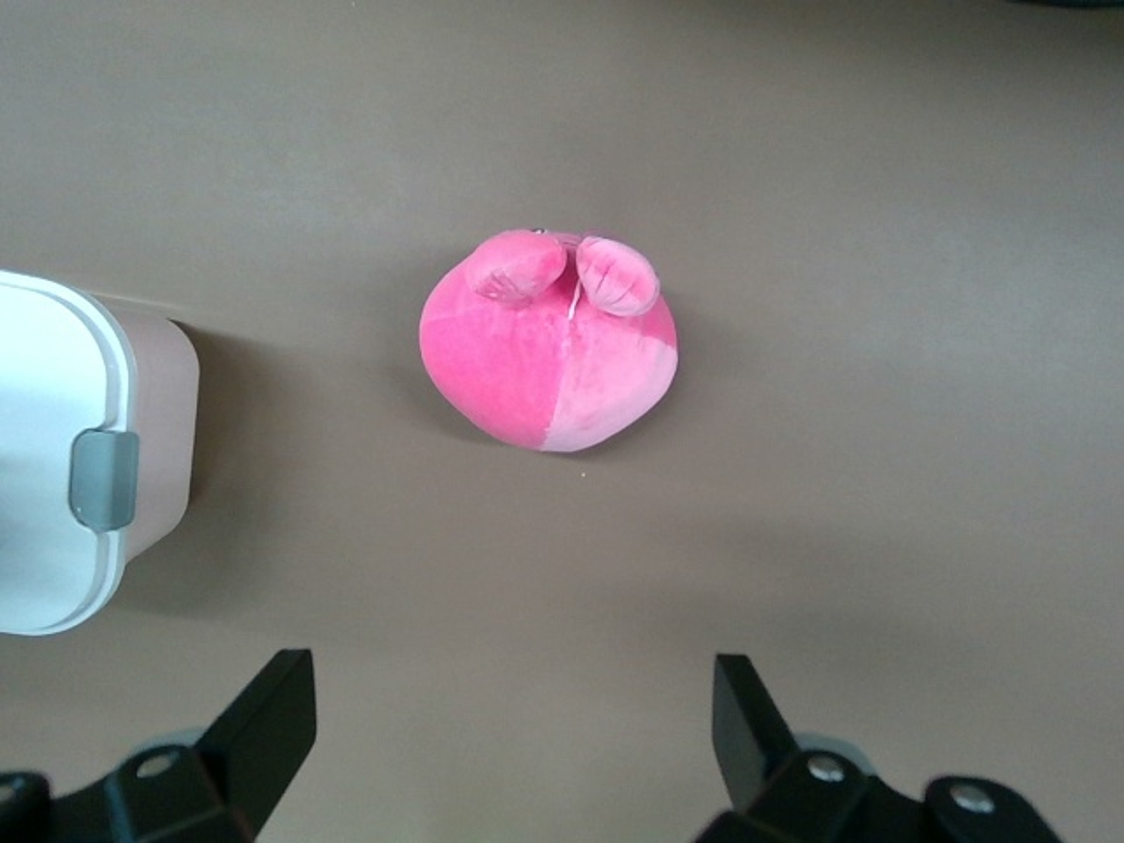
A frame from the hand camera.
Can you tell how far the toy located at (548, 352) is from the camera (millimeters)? 436 mm
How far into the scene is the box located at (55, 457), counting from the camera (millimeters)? 426 mm
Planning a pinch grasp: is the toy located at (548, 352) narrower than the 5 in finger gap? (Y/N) N
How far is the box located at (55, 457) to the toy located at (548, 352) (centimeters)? 32 cm
